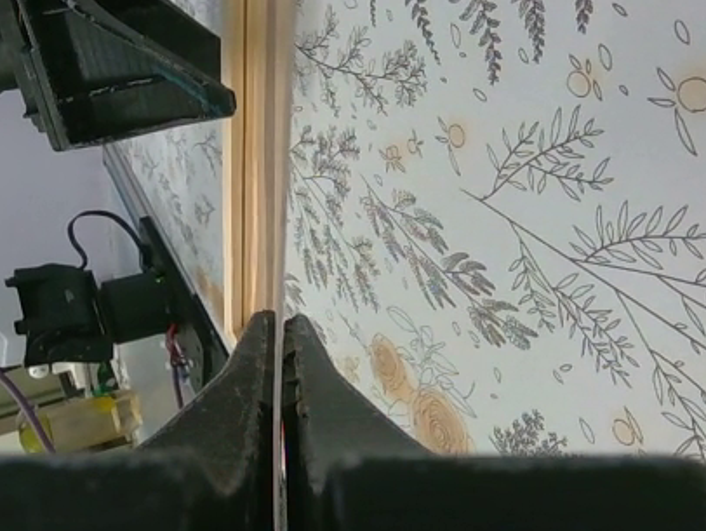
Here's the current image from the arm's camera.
**How far back from the lens is point 696,356 (mm)? Roughly is fine. Reply in plain English.**
Along the camera's viewing axis, point 696,356 is 179 mm out.

**Is the distance from the camera to point 574,61 greater than the distance to point 397,114?**
No.

**What is the true 3D distance from point 397,114 to point 348,317 (mm)? Roughly is fine. Reply in plain English.**
The distance of point 397,114 from point 348,317 is about 116 mm.

**What's the distance from my viewpoint to point 684,82 (mm)? Roughly is fine. Reply in plain English.**
Point 684,82 is at a depth of 164 mm.

